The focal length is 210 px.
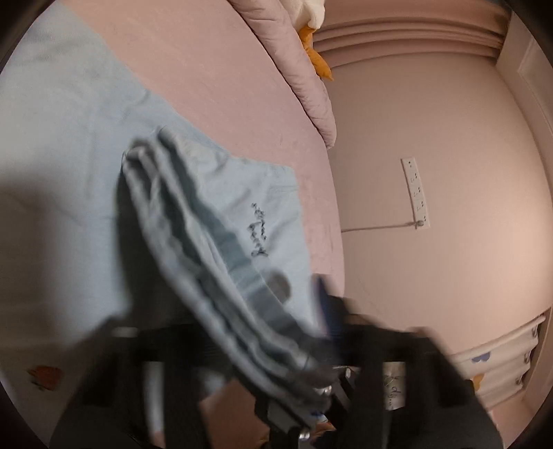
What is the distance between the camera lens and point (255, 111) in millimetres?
241

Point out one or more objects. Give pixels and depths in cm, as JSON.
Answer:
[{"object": "pink bed sheet", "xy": [225, 86], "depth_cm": 18.0}, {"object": "blurred strip", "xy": [207, 259], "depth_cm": 7.8}, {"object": "white power strip", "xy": [416, 193], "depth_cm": 98.8}]

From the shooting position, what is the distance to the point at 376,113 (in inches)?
43.92

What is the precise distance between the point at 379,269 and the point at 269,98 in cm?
103.4

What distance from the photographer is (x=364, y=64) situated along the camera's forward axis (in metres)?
1.173

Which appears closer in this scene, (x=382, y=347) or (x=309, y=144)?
(x=382, y=347)

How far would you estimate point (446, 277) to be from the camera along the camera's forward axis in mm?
860

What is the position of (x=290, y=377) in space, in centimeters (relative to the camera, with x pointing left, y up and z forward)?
(-0.5, -6.2, 6.8)

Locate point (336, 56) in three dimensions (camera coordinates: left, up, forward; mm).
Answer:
(-453, 1269, 1166)

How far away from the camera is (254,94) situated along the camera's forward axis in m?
0.249

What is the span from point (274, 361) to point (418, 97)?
5.353 ft

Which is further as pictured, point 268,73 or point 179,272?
point 268,73

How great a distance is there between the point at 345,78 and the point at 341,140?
0.570 metres

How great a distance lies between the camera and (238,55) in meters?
0.217

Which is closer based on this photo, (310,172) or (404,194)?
(310,172)

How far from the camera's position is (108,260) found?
64 mm

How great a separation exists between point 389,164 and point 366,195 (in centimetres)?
24.4

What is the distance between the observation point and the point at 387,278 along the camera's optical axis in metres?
1.008
